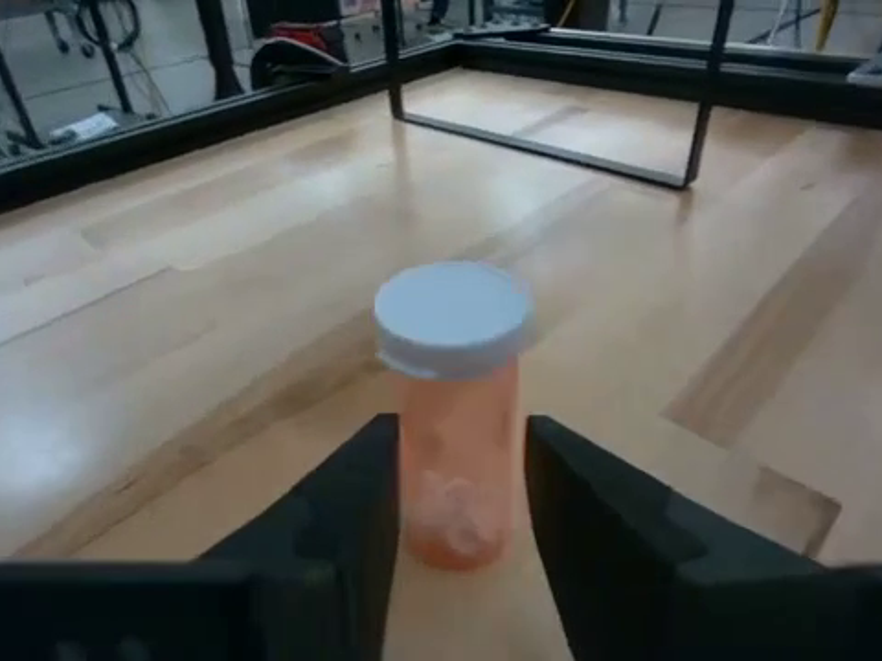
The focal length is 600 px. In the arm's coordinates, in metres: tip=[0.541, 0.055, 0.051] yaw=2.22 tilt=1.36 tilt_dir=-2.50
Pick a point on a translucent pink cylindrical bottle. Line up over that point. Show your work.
Translucent pink cylindrical bottle: at (452, 441)
Where the gripper would land: (464, 439)
Error right in the picture: about -0.002 m
Error up in the picture: about -0.008 m
Picture right, in the arm's axes = (cos(yaw), sin(yaw)) = (cos(2.22), sin(2.22)) = (-0.605, 0.797)
Picture up, in the arm's axes = (-sin(yaw), cos(yaw)) = (-0.797, -0.605)
Move = error right * picture right + error up * picture up = -0.002 * (-0.605, 0.797) + (-0.008) * (-0.797, -0.605) = (0.008, 0.003) m
Target = tip + move = (0.541, 0.055) + (0.008, 0.003) = (0.549, 0.058) m
Distance to move = sqrt(0.008^2 + 0.003^2) = 0.009 m
Lined up before the move (within 0.02 m)? 0.009 < 0.02, so yes
